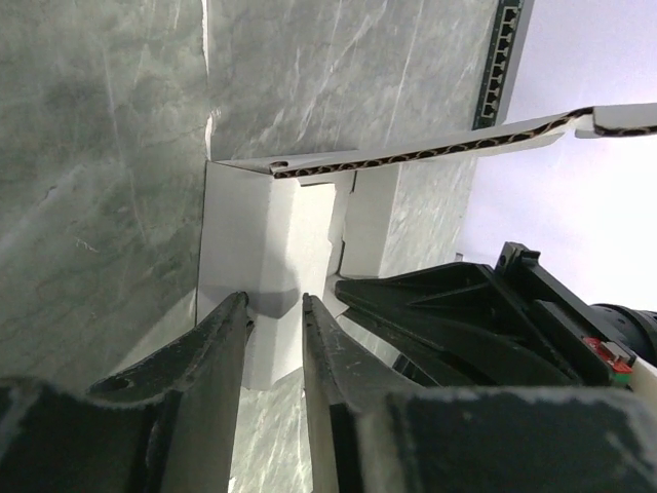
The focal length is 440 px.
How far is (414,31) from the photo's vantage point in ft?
0.936

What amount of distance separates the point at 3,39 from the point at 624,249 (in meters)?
0.790

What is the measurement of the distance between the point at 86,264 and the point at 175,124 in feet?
0.154

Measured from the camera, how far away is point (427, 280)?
247 millimetres

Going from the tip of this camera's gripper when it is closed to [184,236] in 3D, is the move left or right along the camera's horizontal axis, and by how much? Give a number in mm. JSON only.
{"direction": "left", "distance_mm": 29}

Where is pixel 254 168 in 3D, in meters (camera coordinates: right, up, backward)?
(-0.024, 0.025, -0.144)

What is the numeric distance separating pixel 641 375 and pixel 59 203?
20.3 cm

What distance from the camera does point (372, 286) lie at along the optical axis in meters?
0.246

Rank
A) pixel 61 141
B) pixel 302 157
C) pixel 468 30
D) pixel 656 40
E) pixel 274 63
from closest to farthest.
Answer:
pixel 61 141 < pixel 274 63 < pixel 302 157 < pixel 468 30 < pixel 656 40

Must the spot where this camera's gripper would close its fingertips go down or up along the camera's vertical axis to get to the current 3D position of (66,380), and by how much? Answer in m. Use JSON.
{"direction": "down", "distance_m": 0.018}

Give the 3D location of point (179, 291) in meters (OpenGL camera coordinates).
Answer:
(-0.051, -0.015, -0.148)

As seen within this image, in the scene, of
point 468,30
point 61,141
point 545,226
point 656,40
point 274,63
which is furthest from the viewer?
point 545,226

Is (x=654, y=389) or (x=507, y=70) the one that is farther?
(x=507, y=70)

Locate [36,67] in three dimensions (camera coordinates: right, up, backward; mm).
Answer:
(-61, 38, -88)

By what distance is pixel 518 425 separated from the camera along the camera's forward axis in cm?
3.3

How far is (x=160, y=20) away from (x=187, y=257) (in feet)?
0.237

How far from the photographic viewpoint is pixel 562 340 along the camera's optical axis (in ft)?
0.631

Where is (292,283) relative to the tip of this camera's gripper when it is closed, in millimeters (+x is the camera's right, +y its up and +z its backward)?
(5, 4, -20)

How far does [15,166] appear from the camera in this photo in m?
0.089

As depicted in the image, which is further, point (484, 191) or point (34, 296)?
point (484, 191)

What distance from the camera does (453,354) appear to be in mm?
211

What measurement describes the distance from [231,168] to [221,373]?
6.9 cm

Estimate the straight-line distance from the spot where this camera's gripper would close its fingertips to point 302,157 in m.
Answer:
0.065

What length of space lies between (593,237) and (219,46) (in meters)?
0.719

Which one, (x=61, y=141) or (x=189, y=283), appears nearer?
(x=61, y=141)

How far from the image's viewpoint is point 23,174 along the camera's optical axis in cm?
9.1

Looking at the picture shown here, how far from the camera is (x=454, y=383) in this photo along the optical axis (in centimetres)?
21.4
